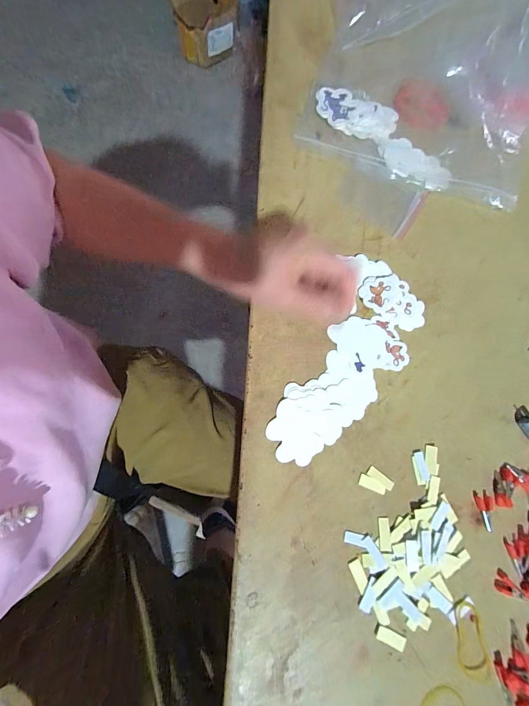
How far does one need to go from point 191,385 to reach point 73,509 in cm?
18.5

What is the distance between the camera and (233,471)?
367mm

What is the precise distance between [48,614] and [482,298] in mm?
662

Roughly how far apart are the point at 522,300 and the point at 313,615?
0.43 meters

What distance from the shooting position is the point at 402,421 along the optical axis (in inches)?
12.61

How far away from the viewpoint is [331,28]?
43.8 cm

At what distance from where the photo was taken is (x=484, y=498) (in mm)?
304

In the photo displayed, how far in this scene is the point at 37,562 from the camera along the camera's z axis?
0.30 metres

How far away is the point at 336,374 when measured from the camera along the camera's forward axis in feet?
1.06

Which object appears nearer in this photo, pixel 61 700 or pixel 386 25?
pixel 61 700

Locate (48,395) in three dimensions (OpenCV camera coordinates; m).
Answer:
(-0.188, 0.037, 0.258)

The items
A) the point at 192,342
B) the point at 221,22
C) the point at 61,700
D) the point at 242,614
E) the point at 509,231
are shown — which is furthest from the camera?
the point at 221,22

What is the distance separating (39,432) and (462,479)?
40.8cm

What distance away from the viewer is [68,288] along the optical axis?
3.397ft

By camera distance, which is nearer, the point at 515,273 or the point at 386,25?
the point at 515,273

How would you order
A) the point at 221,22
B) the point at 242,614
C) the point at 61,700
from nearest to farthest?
the point at 242,614, the point at 61,700, the point at 221,22

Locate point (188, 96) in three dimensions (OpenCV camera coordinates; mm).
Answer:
(-337, -1141, 1320)

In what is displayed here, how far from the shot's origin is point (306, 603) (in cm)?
27.0

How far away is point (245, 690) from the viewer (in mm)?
247

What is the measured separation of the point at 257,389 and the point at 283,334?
0.07 m

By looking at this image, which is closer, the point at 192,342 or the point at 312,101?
the point at 312,101

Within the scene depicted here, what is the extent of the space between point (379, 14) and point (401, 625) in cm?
74.4

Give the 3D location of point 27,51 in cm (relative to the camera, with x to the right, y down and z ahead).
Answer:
(-100.4, -127.8, 125.8)
